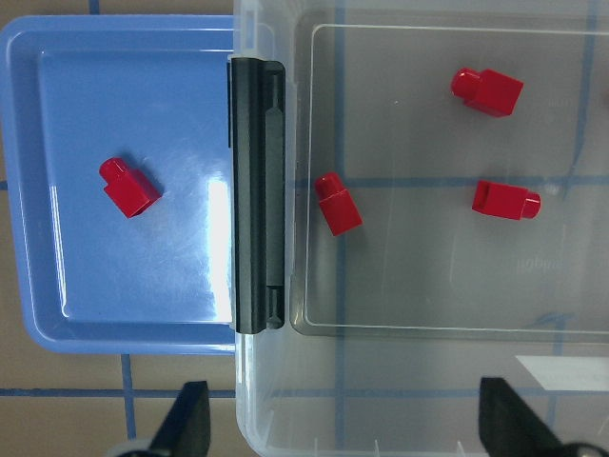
What's the range from the camera to the spot at (x=501, y=372)?
485 mm

Does the spot at (x=221, y=215) lie farther from the camera than the spot at (x=245, y=375)?
yes

What's the length of the vector from the spot at (x=493, y=382) to the spot at (x=501, y=372)?
397 mm

